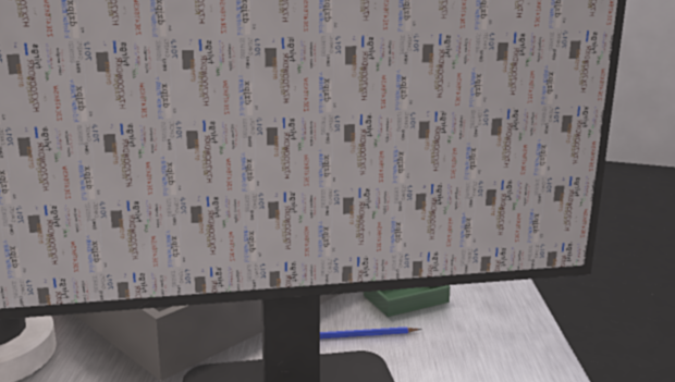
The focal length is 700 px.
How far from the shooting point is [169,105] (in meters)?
0.57

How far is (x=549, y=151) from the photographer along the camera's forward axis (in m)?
0.66

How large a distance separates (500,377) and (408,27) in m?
0.40

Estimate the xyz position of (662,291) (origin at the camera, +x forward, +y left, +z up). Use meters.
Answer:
(2.501, -1.132, -0.348)

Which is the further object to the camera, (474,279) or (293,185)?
(474,279)

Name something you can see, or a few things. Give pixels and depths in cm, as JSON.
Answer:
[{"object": "pen", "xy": [367, 332], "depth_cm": 83.8}]

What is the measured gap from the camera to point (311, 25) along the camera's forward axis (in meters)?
0.58

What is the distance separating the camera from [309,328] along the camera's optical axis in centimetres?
68.3

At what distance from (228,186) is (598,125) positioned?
0.35 m

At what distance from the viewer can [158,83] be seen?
1.862 ft

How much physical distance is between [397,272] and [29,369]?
412mm

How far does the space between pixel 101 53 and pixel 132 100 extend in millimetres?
44

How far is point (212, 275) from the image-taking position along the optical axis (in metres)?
0.63

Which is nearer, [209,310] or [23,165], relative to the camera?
[23,165]

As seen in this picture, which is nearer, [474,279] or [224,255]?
[224,255]

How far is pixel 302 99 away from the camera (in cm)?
59.6

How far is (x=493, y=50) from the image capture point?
615mm

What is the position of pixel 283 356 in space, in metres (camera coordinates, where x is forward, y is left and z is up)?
(0.687, 0.053, -0.162)
